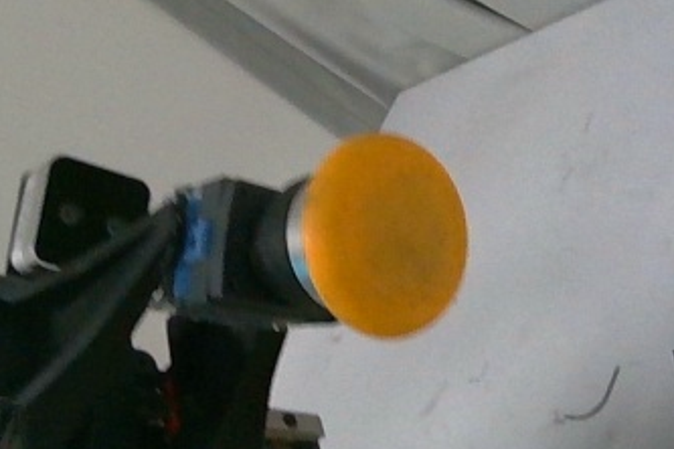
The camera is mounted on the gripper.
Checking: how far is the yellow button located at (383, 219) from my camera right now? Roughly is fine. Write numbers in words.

six inches

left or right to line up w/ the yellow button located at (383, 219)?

right

